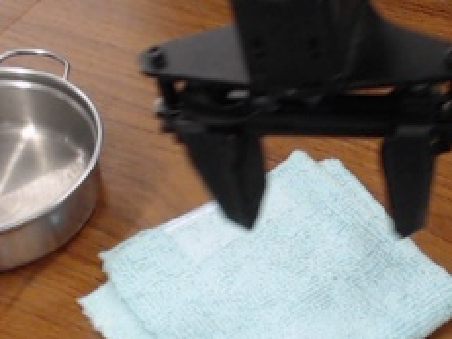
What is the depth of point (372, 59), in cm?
34.6
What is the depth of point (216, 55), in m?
0.356
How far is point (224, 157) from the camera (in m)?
0.369
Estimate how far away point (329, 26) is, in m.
0.326
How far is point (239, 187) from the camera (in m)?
0.380
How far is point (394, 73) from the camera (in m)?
0.340
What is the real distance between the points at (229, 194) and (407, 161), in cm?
6.3
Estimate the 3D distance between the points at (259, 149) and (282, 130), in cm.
3.2
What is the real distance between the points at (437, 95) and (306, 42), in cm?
4.5
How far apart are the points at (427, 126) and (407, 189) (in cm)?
2.7
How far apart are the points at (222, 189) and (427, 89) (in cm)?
7.7
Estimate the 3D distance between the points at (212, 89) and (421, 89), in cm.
6.4
